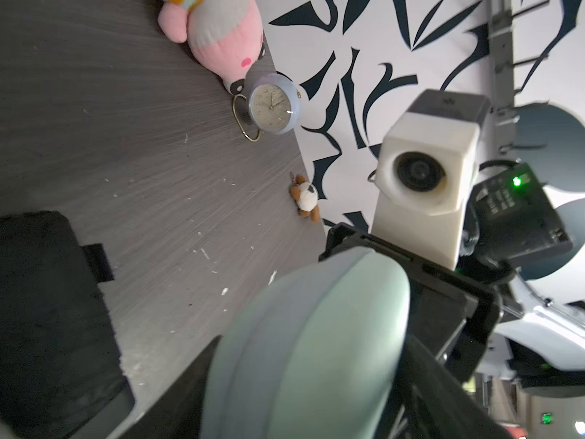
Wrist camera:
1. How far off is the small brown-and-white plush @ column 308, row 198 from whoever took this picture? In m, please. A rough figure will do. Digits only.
0.54
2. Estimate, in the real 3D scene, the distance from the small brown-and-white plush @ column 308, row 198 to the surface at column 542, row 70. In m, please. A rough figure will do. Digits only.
0.51
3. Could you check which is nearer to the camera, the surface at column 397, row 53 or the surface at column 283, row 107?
surface at column 283, row 107
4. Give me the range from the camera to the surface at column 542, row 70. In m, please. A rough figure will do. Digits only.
0.43
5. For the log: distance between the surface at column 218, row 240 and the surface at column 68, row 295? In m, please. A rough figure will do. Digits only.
0.17
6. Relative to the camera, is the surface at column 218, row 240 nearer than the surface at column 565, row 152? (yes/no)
yes
